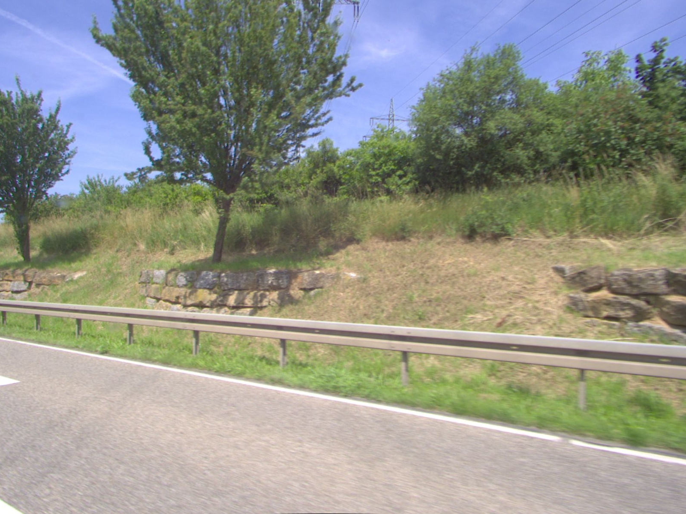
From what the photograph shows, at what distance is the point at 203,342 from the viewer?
8.87 m

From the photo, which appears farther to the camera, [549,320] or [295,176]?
[295,176]

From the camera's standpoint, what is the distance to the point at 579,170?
1029cm

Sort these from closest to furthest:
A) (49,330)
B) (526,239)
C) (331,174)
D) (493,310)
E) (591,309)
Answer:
(591,309) < (493,310) < (526,239) < (49,330) < (331,174)

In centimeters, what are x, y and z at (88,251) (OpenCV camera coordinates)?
(-1107, -23, 1781)

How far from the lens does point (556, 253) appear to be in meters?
8.65

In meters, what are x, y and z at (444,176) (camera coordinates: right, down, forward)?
(2.92, -2.23, 12.31)

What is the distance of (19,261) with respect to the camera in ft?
56.3

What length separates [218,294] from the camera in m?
10.1

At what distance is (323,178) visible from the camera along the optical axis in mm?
14753

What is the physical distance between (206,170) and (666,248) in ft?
30.3

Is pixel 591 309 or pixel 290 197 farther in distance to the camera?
pixel 290 197

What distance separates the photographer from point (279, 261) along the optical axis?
10.7 metres

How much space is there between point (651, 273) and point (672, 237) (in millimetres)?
2562

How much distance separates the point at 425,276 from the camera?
912cm

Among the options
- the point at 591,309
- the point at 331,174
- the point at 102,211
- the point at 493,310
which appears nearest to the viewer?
the point at 591,309

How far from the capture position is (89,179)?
80.1ft

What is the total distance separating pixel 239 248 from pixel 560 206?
30.1ft

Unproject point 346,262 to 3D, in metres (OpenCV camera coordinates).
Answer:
(0.08, 0.14, 10.52)

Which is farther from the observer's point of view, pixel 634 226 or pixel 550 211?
pixel 550 211

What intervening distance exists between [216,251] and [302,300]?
3.35 meters

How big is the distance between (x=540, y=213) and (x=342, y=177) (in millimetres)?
7468

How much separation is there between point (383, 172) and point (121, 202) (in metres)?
14.3
